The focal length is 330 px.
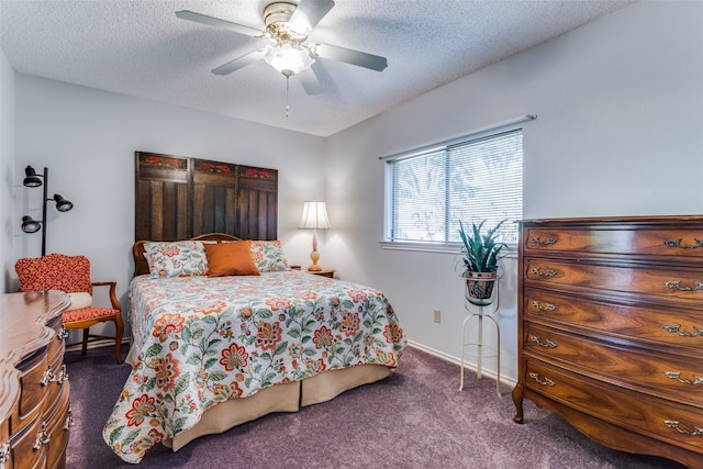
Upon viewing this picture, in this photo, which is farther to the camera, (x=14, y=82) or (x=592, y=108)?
(x=14, y=82)

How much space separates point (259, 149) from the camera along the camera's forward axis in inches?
164

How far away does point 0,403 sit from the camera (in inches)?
25.6

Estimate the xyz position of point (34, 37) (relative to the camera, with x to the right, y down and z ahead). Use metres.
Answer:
(-2.18, -1.35, 2.30)

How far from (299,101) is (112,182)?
200 centimetres

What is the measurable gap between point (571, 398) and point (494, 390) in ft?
2.67

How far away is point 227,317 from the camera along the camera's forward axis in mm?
1892

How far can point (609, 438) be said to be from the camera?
5.04 feet

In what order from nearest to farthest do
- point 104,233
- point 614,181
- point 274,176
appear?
point 614,181 → point 104,233 → point 274,176

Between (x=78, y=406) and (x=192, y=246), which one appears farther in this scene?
(x=192, y=246)

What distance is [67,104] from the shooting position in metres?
3.06

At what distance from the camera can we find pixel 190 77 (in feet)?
9.48

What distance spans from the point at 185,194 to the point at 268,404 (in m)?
2.53

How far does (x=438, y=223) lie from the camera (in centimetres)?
321

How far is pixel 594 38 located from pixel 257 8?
2.08 m

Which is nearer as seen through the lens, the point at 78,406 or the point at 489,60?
the point at 78,406

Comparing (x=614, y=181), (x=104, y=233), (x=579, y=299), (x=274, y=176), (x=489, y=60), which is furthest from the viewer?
(x=274, y=176)

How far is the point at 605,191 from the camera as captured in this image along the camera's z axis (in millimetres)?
2041

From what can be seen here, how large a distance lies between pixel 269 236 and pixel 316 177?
108cm

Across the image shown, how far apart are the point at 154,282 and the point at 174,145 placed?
160 centimetres

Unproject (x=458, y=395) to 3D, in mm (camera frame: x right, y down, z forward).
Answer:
(748, 1128, 2332)

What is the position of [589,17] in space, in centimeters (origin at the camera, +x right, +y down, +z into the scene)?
(146, -134, 205)

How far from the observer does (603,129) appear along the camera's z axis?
6.73 ft
